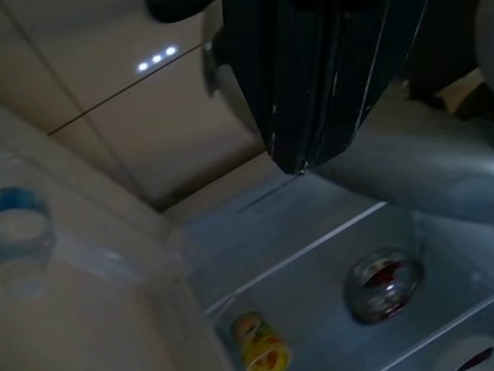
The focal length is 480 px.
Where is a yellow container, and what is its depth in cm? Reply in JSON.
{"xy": [264, 353], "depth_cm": 74.6}
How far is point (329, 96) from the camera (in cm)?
8.2
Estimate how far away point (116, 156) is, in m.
0.851
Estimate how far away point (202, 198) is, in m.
0.916
